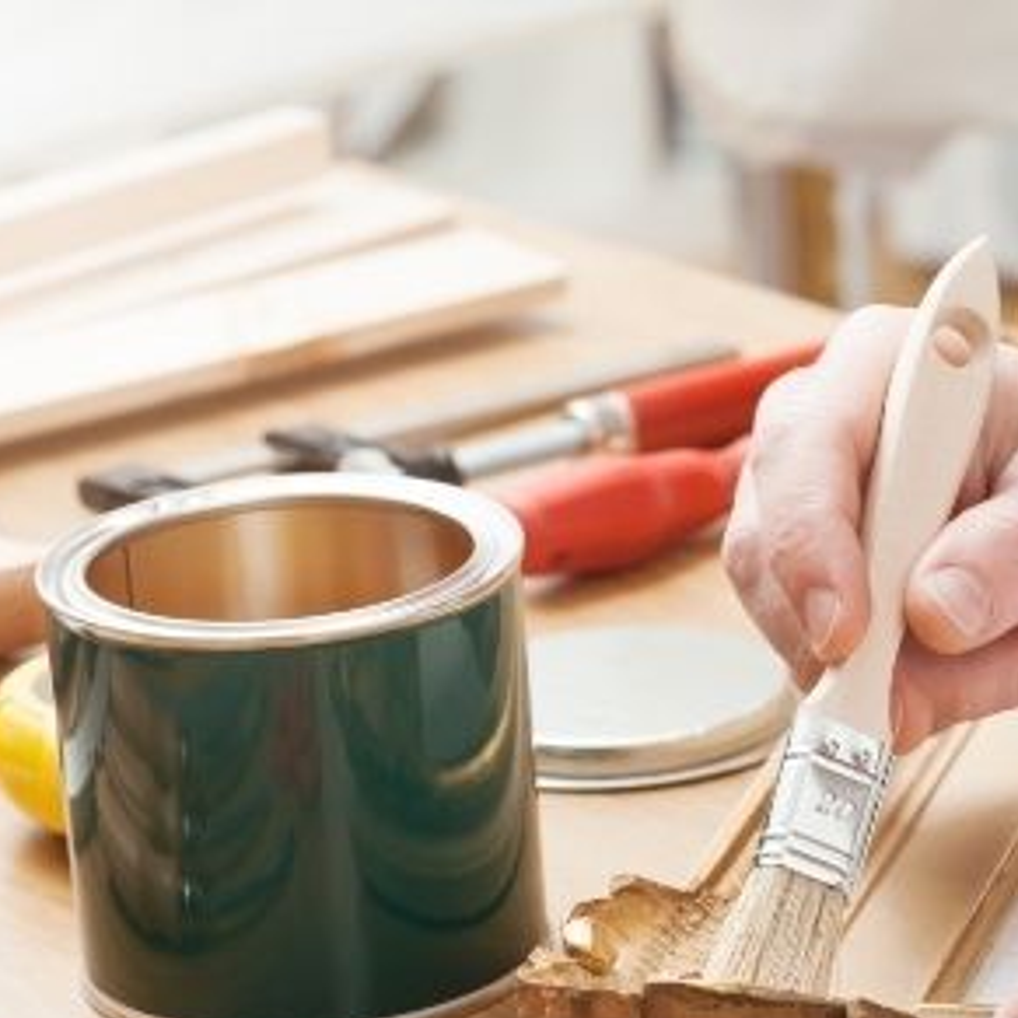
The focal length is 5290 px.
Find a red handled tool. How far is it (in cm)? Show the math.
Pixel: (575, 428)
Opposite edges: (288, 463), (820, 351)
Size in pixels = sqrt((820 - 288)^2 + (463 - 351)^2) = 544 px
Real size: about 16.8 cm
Depth = focal length * real size / size in pixels = 5290 * 16.8 / 544 = 163.4 cm
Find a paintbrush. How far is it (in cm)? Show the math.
Pixel: (862, 683)
Opposite edges: (771, 984), (981, 243)
Size in pixels = sqrt((981 - 771)^2 + (984 - 243)^2) = 770 px
Real size: about 18.9 cm
Depth = focal length * real size / size in pixels = 5290 * 18.9 / 770 = 129.8 cm
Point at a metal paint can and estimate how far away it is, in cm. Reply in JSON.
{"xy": [295, 757], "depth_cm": 125.0}
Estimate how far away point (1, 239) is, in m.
1.75
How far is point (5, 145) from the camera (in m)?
2.20
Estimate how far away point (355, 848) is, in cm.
126.6
